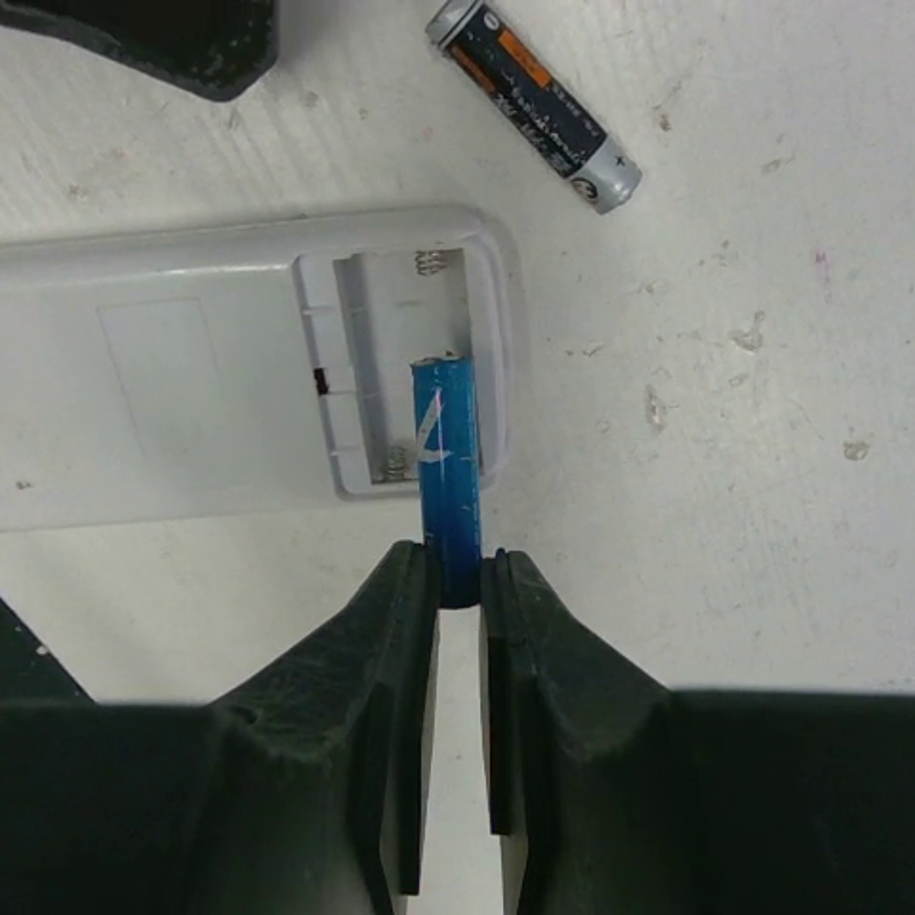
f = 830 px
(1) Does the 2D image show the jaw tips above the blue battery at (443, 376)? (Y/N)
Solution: N.
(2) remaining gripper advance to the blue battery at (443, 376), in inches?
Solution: About 0.5 in, forward only.
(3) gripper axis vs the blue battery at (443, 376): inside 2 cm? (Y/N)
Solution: N.
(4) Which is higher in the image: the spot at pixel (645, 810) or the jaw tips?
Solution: In the image, the jaw tips appear higher than the spot at pixel (645, 810).
